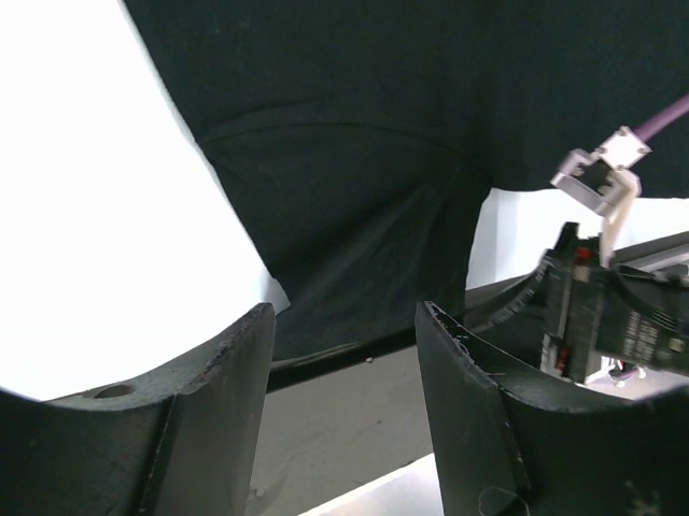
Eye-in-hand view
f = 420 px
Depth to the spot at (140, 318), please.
0.251 m.
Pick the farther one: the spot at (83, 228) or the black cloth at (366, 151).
The black cloth at (366, 151).
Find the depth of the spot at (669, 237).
0.521 m.
